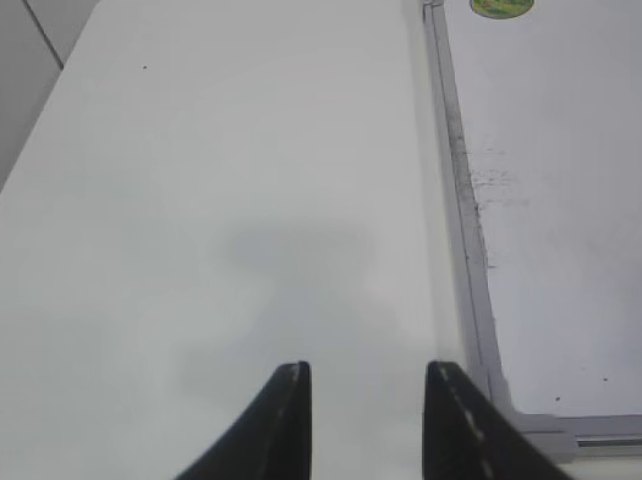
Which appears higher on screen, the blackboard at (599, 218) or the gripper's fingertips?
In the picture, the blackboard at (599, 218) appears higher than the gripper's fingertips.
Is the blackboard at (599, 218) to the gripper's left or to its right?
My answer: right.
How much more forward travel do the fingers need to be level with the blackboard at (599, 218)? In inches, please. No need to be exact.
Looks like 10 inches.
